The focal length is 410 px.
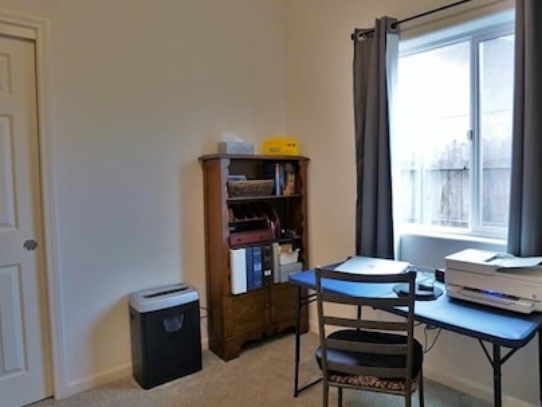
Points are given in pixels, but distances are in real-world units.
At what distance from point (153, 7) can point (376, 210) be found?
204 cm

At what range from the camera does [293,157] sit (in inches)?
128

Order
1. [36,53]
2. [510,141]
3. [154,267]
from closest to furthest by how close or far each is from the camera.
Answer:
1. [510,141]
2. [36,53]
3. [154,267]

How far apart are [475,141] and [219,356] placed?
2278 millimetres

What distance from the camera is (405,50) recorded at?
264 cm

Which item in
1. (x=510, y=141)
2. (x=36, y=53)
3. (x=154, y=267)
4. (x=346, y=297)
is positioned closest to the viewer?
(x=346, y=297)

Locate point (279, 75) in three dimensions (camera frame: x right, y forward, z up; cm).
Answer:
(9, 355, 110)

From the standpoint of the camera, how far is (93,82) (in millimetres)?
2681

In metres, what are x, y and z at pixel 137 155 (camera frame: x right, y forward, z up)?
(-0.87, 2.86, 0.32)

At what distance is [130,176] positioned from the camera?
2.85 meters

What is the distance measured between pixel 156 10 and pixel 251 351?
8.21 feet

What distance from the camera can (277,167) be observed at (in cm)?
325

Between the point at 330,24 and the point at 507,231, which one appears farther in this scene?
the point at 330,24

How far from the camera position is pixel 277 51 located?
11.6ft

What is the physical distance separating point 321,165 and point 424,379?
5.59 feet

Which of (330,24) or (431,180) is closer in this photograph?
(431,180)

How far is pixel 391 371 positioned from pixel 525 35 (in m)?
1.69

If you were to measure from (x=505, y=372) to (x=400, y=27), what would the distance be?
85.8 inches

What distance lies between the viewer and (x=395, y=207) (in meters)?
2.60

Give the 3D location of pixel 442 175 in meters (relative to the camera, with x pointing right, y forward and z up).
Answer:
(1.11, 2.52, 0.18)

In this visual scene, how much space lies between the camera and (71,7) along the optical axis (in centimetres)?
259

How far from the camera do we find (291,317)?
10.8 ft

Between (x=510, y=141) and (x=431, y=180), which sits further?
(x=431, y=180)
